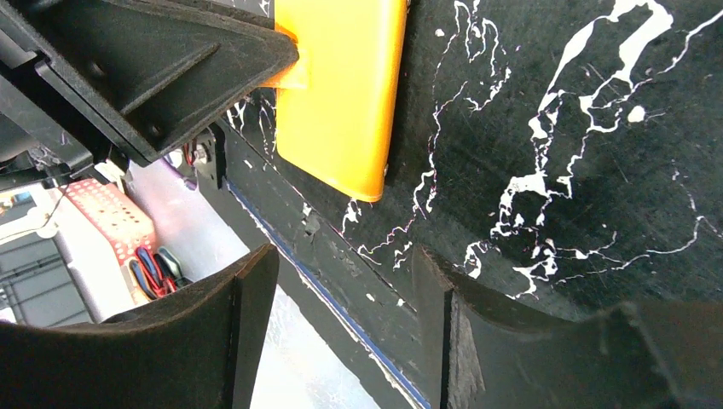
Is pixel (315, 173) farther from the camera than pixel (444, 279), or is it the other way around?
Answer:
pixel (315, 173)
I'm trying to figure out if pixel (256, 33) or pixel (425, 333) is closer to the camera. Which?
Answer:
pixel (425, 333)
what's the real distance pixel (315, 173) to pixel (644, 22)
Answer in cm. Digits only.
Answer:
14.5
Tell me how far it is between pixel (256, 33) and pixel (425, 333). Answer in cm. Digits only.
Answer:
14.0
